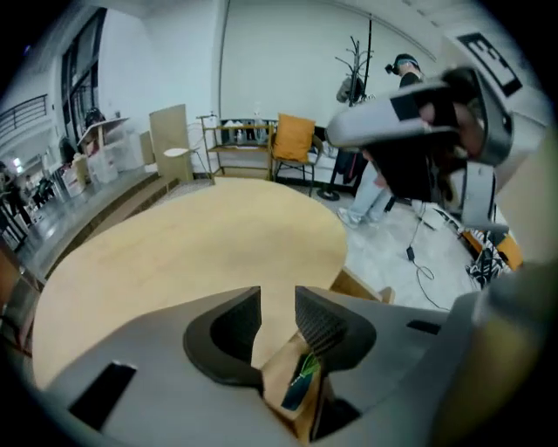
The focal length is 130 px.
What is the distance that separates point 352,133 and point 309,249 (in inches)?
9.18

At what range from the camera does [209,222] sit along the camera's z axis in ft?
1.026

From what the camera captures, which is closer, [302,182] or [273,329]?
[273,329]

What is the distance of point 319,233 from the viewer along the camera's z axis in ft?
1.048

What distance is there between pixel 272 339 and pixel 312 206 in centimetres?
36.5

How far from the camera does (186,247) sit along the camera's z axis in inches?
9.70

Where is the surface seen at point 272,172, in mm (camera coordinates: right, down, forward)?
(-58, -630, 1558)

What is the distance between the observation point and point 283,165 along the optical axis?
1.549 metres

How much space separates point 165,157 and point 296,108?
181.6 centimetres

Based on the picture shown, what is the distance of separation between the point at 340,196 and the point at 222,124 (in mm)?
1806

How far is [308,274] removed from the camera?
0.758 feet

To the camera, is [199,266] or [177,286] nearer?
[177,286]

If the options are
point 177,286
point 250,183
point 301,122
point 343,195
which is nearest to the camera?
point 177,286

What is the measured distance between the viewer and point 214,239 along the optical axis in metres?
0.273

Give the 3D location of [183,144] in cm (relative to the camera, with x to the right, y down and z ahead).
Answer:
(-119.2, -101.1, 132.6)

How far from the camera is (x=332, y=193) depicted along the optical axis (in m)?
1.585

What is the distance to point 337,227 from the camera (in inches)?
13.61
